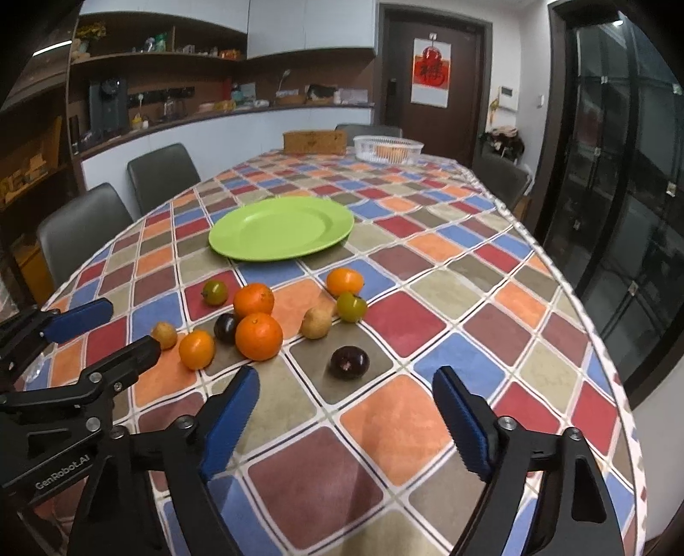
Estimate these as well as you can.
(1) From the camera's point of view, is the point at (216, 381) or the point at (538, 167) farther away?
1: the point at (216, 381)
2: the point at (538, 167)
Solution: 2
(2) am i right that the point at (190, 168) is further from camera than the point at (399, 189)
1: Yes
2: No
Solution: 1
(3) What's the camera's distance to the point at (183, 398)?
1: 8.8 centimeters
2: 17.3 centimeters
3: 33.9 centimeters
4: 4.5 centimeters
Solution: 2
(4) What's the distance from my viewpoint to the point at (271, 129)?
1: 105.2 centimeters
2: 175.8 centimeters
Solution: 2
